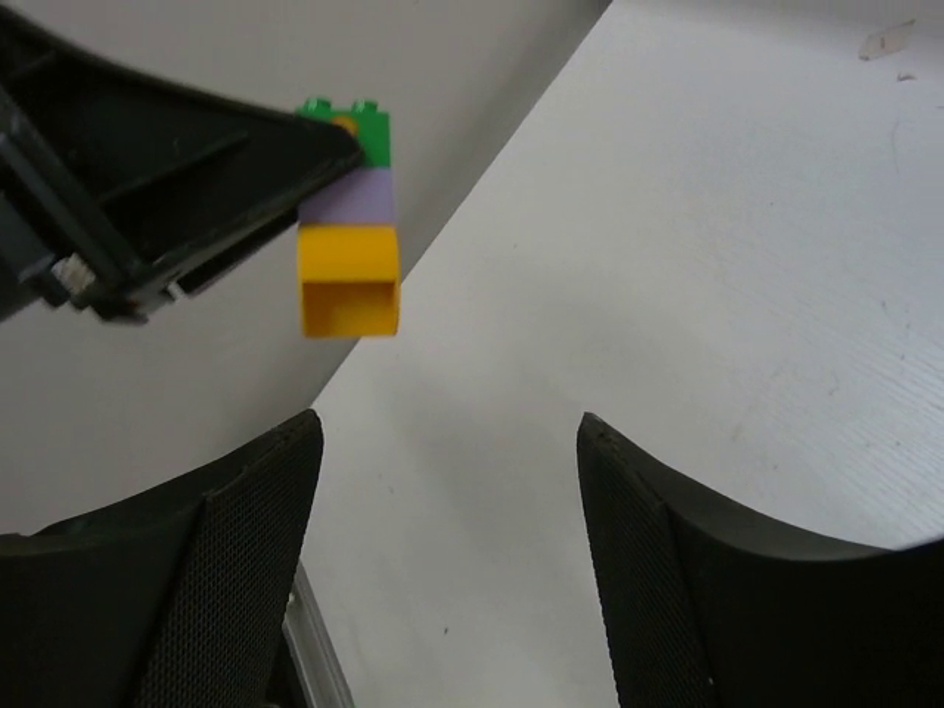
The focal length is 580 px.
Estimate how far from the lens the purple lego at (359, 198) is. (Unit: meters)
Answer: 0.195
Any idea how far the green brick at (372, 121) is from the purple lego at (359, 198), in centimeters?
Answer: 2.7
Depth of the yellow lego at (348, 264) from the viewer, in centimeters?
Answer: 18.3
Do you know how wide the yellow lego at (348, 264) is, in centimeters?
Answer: 3.1
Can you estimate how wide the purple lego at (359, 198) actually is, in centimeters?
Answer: 1.6
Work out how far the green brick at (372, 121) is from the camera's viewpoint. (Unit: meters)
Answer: 0.196
